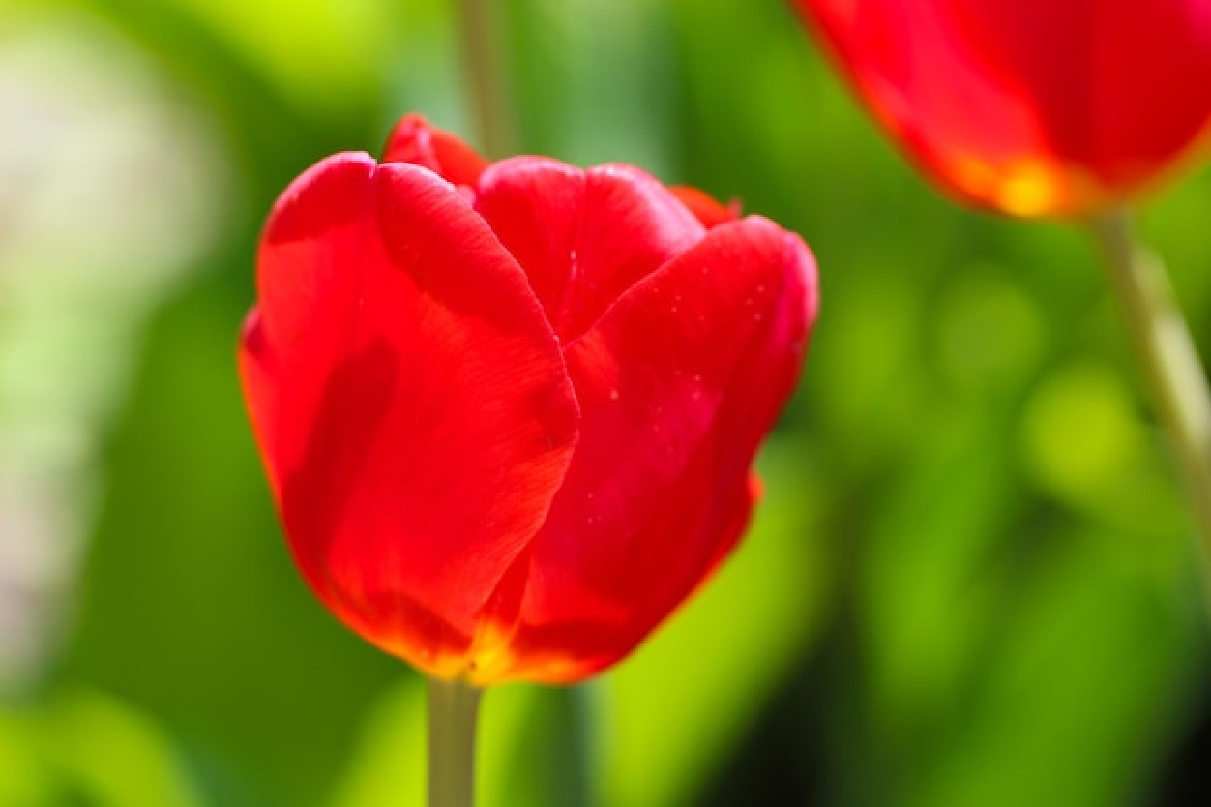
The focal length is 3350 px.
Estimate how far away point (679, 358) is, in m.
0.356
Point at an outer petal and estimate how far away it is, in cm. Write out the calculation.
Location: (403, 403)
Edge pixels: (360, 155), (445, 674)
Apparent span = sqrt((445 - 360)**2 + (674 - 155)**2) = 526 px
Actual span ~ 5.6 cm
Depth = focal length * actual span / apparent span = 3350 * 5.6 / 526 = 35.7 cm
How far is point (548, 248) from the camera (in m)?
0.366
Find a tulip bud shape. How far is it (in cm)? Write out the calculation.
Location: (515, 399)
Edge pixels: (252, 415), (794, 380)
Apparent span = sqrt((794 - 252)**2 + (415 - 380)**2) = 543 px
Actual span ~ 5.8 cm
Depth = focal length * actual span / apparent span = 3350 * 5.8 / 543 = 35.8 cm
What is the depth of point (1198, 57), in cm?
43.3
